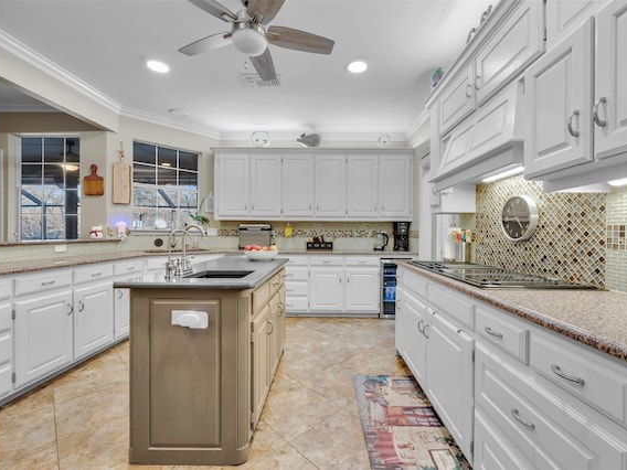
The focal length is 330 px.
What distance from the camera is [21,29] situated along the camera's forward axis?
273 centimetres

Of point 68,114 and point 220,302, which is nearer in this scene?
point 220,302

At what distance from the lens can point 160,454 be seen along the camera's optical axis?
5.66 ft

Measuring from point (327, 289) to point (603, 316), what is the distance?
12.2 ft

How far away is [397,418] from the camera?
2095 millimetres

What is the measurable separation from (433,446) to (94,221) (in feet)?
14.5

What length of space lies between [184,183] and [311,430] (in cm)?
423

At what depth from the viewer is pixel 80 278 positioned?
297cm

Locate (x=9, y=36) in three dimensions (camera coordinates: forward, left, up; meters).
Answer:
(2.81, 2.51, 1.64)

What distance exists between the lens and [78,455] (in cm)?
182

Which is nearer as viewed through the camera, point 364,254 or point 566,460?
point 566,460

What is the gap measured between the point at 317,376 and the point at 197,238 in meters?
3.19

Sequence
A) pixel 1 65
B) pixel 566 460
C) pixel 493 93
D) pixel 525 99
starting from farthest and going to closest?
pixel 1 65, pixel 493 93, pixel 525 99, pixel 566 460

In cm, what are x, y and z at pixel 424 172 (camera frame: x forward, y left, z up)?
(459, -157, 88)

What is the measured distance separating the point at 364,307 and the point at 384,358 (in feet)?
5.00

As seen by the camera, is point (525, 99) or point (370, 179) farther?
point (370, 179)

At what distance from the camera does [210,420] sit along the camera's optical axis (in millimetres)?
1711

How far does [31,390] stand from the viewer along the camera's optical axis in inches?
101

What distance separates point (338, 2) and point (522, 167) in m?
1.69

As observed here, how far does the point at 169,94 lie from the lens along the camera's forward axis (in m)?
3.97

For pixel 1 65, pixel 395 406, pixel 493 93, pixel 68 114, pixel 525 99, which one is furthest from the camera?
pixel 68 114

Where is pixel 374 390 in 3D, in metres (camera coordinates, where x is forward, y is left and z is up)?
(2.48, -0.47, -1.18)

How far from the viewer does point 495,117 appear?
1798 mm
